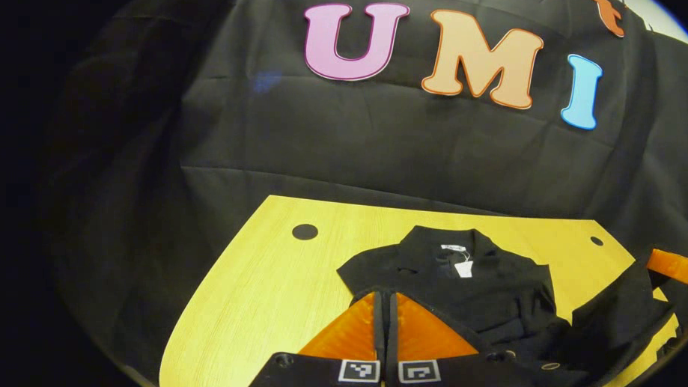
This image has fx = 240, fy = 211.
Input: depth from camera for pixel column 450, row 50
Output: The camera is 467 mm from pixel column 450, row 50.
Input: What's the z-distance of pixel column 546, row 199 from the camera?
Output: Around 573 mm.
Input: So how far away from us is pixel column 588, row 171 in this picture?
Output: I'd say 480 mm.
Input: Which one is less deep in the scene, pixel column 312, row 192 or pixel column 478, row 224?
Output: Pixel column 478, row 224 is closest.
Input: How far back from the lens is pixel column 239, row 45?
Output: It's roughly 567 mm from the lens.
